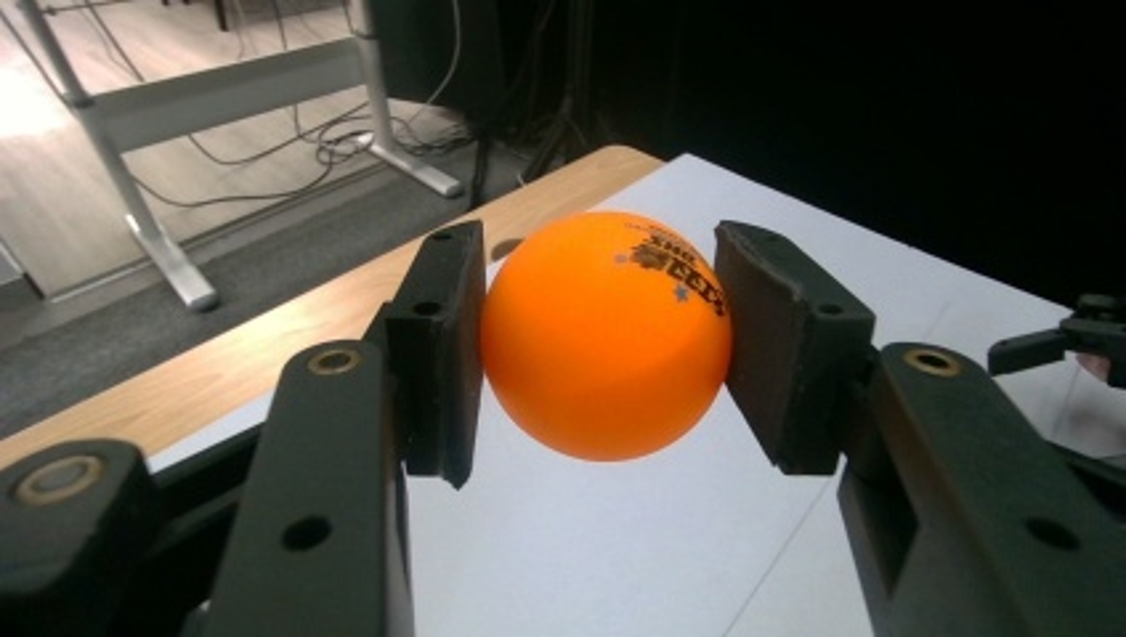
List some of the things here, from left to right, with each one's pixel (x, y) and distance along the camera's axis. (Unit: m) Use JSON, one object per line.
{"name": "white metal table frame", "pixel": [115, 123], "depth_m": 1.418}
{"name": "black cable", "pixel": [482, 160], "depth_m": 2.045}
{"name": "black cable", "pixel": [529, 70], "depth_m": 1.776}
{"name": "white paper sheet", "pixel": [694, 537], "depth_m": 0.315}

